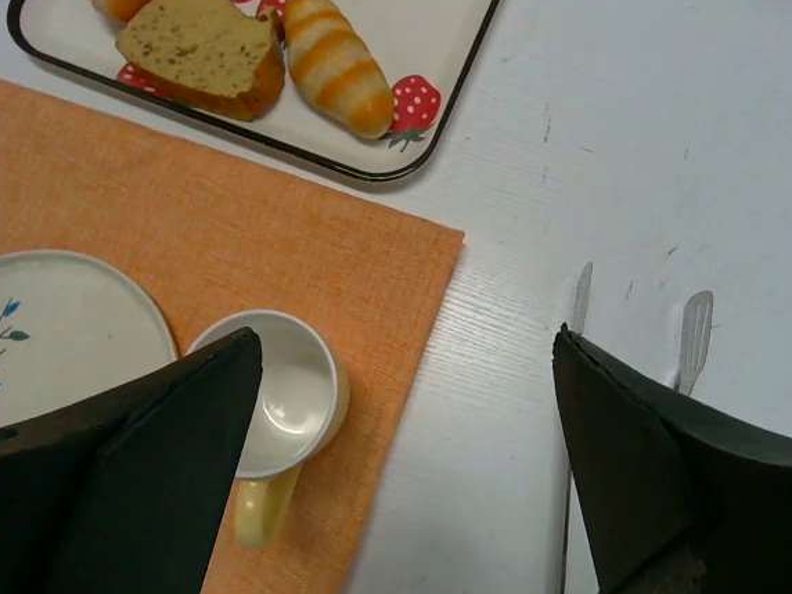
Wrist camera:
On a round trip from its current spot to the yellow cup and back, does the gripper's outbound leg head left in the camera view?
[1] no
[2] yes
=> 2
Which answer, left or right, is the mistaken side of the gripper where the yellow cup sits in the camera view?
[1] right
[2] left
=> 1
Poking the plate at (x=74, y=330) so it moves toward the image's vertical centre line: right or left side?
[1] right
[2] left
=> 2
